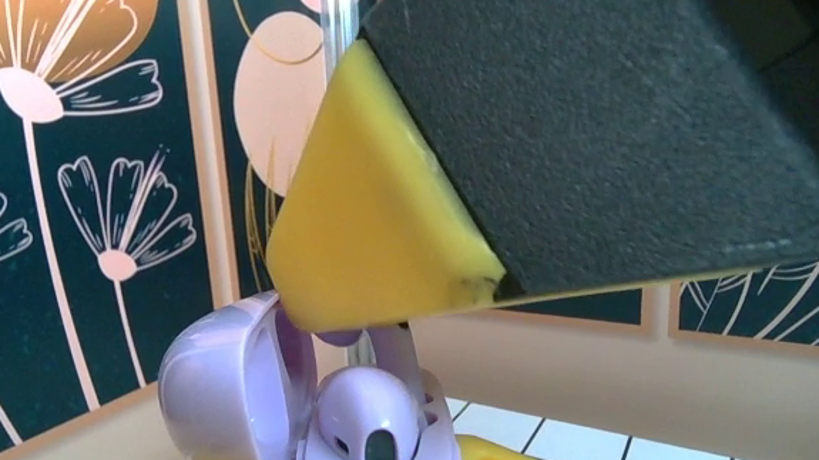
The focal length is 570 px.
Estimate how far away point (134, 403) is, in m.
0.584
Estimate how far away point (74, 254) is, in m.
0.524
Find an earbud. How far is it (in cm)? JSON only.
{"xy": [371, 420], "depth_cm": 6.5}
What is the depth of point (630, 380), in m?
0.707
